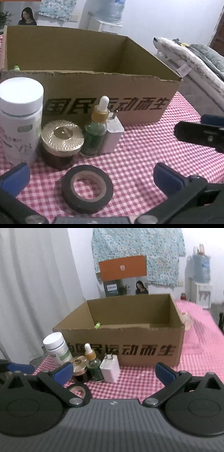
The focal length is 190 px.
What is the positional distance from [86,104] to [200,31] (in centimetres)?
303.8

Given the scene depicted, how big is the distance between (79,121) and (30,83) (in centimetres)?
12.0

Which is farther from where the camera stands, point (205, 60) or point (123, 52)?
point (205, 60)

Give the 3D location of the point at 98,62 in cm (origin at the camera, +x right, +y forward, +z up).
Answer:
(-3.5, 49.0, 13.0)

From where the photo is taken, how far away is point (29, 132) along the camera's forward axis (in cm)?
19.7

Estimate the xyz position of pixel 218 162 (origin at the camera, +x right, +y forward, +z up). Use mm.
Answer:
(240, 369, -107)

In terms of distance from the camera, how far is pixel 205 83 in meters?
0.73

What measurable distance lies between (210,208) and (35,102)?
0.17 meters

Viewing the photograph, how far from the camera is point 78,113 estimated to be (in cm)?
28.6

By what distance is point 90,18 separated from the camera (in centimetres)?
182.8

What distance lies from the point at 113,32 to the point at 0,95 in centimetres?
184.6

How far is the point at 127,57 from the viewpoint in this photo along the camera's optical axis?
1.601ft

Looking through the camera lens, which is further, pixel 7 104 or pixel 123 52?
pixel 123 52

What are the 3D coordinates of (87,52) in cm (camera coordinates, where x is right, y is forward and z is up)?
(-5.8, 45.8, 14.9)

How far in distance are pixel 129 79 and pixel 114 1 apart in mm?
1688

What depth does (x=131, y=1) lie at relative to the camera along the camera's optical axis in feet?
6.20

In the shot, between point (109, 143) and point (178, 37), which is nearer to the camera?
point (109, 143)

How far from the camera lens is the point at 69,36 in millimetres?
411

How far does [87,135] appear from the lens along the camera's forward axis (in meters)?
0.25

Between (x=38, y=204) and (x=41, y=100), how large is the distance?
12.4 centimetres

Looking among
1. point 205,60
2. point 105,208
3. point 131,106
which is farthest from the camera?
point 205,60

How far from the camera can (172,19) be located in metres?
2.25

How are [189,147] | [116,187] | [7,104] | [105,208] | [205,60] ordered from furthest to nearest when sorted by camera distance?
[205,60] → [189,147] → [116,187] → [105,208] → [7,104]
